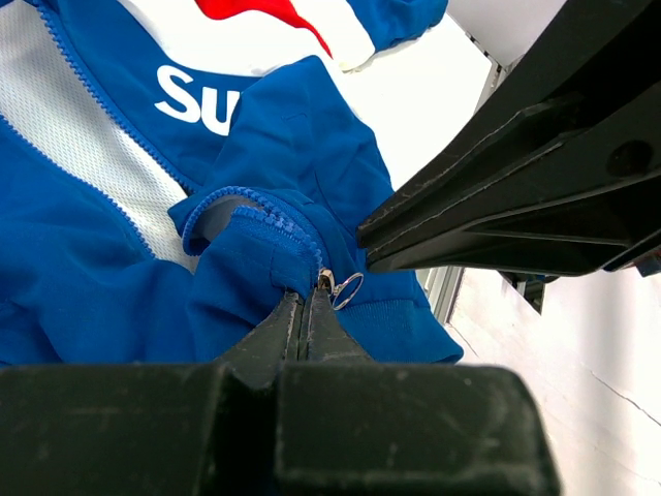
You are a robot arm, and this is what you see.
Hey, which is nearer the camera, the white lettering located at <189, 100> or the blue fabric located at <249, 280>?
the blue fabric
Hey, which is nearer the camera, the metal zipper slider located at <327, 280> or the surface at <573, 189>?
the surface at <573, 189>
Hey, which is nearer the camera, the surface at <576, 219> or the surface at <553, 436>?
the surface at <576, 219>
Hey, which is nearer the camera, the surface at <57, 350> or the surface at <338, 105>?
the surface at <57, 350>
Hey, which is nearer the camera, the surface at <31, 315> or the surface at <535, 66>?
the surface at <535, 66>
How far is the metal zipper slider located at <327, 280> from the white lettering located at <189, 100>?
approximately 20.3 centimetres
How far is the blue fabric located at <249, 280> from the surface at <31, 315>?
approximately 8.8 centimetres
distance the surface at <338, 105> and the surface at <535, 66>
approximately 20.8 centimetres
